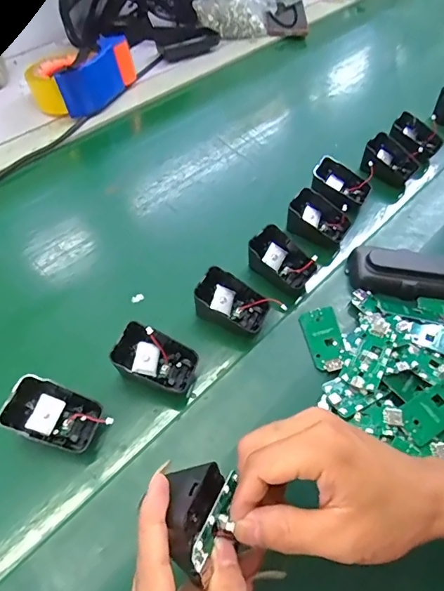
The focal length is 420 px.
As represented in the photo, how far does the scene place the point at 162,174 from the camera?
0.556 meters

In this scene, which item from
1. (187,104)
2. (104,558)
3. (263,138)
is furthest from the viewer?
(187,104)

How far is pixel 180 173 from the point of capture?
1.834ft

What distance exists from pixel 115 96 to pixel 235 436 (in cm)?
55.1

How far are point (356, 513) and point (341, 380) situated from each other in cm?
14.8

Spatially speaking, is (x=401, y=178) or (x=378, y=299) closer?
(x=378, y=299)

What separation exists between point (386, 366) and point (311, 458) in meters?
0.161

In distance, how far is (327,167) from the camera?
0.505 meters

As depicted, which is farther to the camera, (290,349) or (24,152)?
(24,152)

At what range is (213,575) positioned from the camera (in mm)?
221

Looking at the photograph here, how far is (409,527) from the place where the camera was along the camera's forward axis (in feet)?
0.743

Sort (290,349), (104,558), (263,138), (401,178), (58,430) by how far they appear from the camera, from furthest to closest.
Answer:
(263,138), (401,178), (290,349), (58,430), (104,558)

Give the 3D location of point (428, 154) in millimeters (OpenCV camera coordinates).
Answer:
(276, -188, 566)

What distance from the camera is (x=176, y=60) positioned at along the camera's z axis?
74.5 centimetres

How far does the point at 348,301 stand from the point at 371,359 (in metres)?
0.077

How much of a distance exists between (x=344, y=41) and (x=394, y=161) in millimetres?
677

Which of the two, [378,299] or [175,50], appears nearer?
[378,299]

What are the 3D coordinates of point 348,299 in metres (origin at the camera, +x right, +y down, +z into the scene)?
(0.126, 0.004, 0.422)

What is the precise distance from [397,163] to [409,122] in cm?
8.5

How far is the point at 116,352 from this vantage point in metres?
0.349

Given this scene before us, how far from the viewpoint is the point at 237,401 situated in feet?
1.175

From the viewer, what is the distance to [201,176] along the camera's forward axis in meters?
0.547

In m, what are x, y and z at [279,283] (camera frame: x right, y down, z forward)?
(0.059, -0.012, 0.429)
